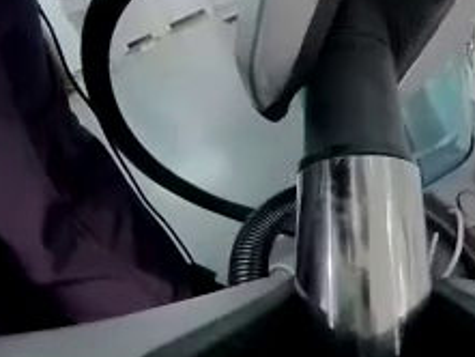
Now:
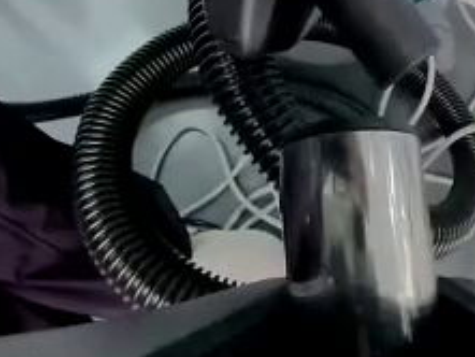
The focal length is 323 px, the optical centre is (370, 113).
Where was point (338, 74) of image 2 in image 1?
hidden
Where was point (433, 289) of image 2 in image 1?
on the gripper
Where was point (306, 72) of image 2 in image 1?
hidden
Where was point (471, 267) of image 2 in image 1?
out of view
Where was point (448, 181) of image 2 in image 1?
out of view
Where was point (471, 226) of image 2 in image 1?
out of view
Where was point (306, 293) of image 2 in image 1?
on the gripper
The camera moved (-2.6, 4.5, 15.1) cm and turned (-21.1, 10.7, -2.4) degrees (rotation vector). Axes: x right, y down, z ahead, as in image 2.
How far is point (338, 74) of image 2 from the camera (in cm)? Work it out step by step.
Match in image 1: hidden, so can't triangulate
Estimated depth ≈ 44.3 cm
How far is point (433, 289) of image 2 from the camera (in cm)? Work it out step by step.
Match in image 1: it moves with the camera, so can't triangulate
Estimated depth ≈ 8.6 cm
